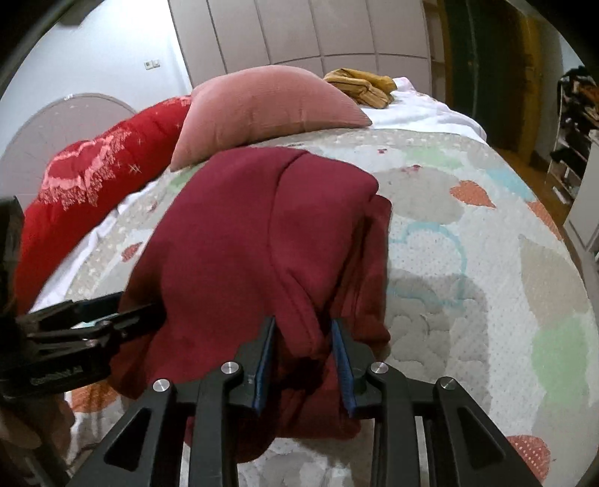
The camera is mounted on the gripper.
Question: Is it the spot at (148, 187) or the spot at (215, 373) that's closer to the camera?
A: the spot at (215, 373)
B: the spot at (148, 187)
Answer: A

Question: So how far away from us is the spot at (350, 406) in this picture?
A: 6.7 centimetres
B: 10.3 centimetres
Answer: A

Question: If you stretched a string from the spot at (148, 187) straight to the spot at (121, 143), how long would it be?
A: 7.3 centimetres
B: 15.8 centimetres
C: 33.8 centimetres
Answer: B

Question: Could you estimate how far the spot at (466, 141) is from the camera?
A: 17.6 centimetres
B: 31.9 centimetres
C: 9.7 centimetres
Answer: B

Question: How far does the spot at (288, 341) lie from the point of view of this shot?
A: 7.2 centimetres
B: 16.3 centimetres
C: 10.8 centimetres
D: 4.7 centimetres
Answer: C

